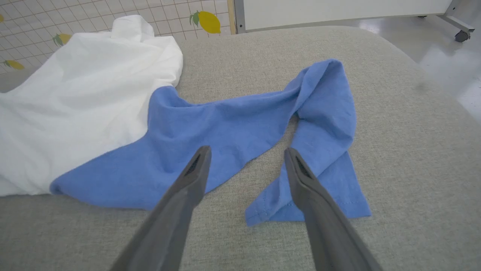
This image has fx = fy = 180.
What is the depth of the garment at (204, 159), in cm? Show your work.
True size ~ 26.4 cm
Opposite edges: (52, 182), (352, 137)
Size in the image = sqrt((352 - 52)**2 + (182 - 137)**2) = 303 px
Depth = focal length * true size / size in the image = 180 * 26.4 / 303 = 15.7 cm
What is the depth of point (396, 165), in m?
0.166
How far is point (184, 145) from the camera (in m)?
0.173
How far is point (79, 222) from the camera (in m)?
0.143
